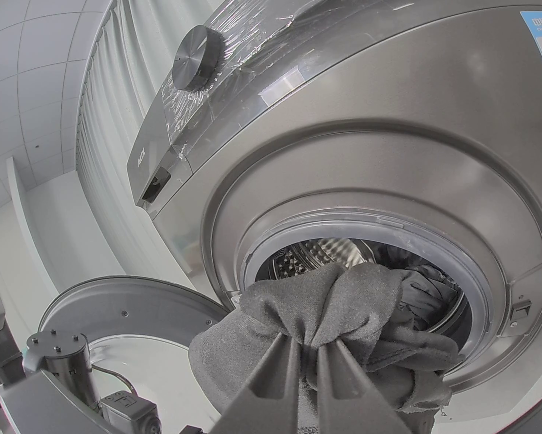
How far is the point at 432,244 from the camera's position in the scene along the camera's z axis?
0.112 metres

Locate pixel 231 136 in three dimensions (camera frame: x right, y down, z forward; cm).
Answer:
(-3.6, -7.0, 16.2)

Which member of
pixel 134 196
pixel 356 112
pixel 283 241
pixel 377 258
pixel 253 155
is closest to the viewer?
pixel 356 112

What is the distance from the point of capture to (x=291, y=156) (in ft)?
0.494

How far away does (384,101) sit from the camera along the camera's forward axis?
0.303 feet

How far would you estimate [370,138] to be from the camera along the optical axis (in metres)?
0.111

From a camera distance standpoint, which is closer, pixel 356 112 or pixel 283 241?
pixel 356 112

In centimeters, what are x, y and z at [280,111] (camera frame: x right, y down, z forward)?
(0.5, -7.7, 13.0)

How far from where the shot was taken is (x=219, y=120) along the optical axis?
0.529ft

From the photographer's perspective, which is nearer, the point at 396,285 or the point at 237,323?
the point at 396,285

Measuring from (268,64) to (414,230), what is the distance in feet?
0.533

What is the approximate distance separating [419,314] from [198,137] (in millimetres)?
472

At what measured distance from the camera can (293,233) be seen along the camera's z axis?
17.9cm

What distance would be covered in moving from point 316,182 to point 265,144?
52 millimetres

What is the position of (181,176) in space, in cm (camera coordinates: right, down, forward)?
(-11.0, -5.0, 22.7)

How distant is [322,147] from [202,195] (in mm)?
148

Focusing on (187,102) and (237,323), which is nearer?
(237,323)

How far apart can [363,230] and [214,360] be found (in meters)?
0.137

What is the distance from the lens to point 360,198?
13.8cm

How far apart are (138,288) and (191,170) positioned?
7.74 inches

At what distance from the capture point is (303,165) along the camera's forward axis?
150 millimetres

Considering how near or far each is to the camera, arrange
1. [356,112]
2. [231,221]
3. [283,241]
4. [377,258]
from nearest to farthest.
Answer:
[356,112] → [283,241] → [231,221] → [377,258]

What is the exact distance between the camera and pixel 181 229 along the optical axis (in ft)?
0.955
